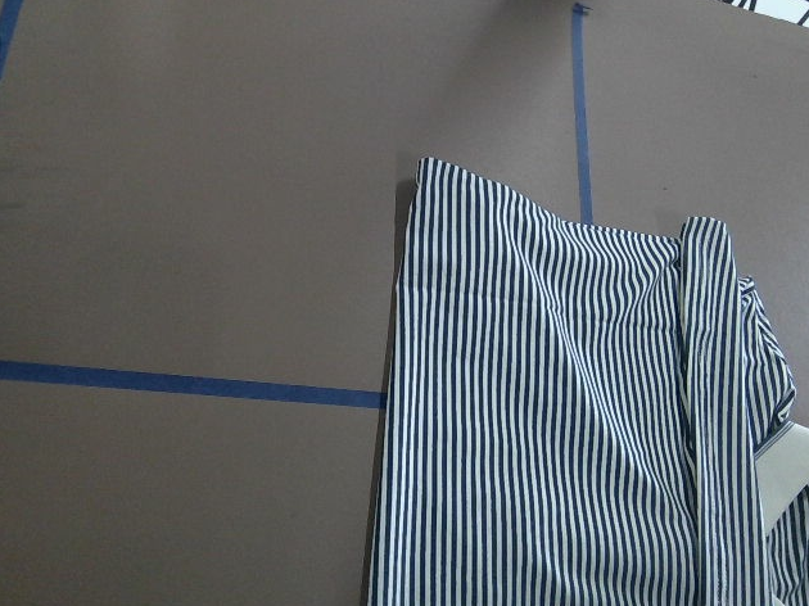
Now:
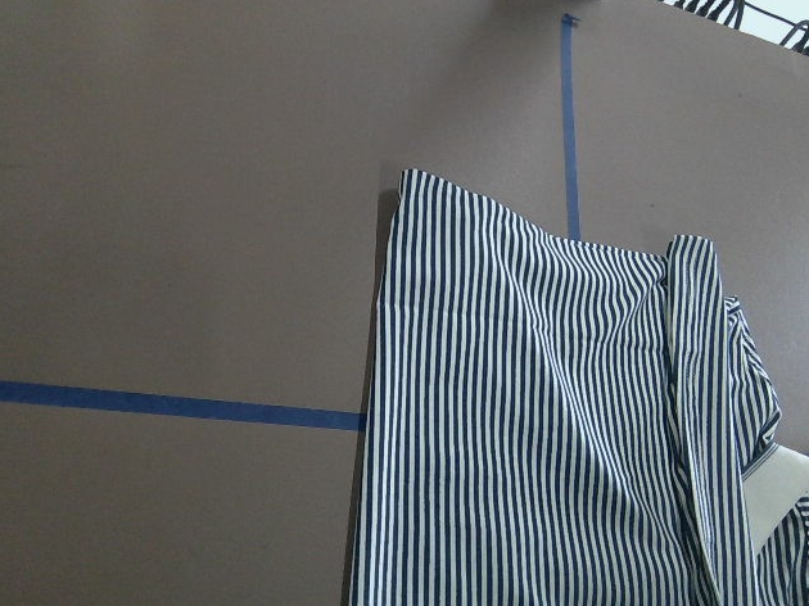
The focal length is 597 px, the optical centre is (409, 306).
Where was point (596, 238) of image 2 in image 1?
[609, 221]
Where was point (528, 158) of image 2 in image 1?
[541, 145]
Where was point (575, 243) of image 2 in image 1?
[588, 227]
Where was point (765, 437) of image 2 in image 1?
[780, 415]
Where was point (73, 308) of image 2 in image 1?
[114, 295]
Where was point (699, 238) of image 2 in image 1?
[712, 219]
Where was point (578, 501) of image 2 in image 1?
[591, 473]
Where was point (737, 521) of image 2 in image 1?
[746, 497]
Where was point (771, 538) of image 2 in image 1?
[785, 514]
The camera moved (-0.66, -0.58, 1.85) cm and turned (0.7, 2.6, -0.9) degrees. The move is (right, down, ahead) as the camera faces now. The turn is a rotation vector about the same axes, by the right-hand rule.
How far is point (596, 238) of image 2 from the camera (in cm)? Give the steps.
In image 1: (609, 221)
Lens distortion: small
Without the rotation = (609, 221) rotated by (-0.7, -2.6, 0.9) degrees = (580, 232)
Disparity in x = 580 - 596 = -16 px
Pixels from centre = 580 - 409 = 171 px
Depth = (focal length · move right - pixels from centre · move ahead) / disparity = (597 · (-0.66) - 171 · 1.85) / (-16) = (-394.02 - 316.35) / (-16) = -710.37 / (-16) = 44.4 cm
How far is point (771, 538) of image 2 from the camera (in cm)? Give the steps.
In image 1: (785, 514)
Lens distortion: small
Without the rotation = (785, 514) rotated by (-0.7, -2.6, 0.9) degrees = (746, 522)
Disparity in x = 746 - 771 = -25 px
Pixels from centre = 746 - 409 = 337 px
Depth = (focal length · move right - pixels from centre · move ahead) / disparity = (597 · (-0.66) - 337 · 1.85) / (-25) = (-394.02 - 623.45) / (-25) = -1017.47 / (-25) = 40.7 cm
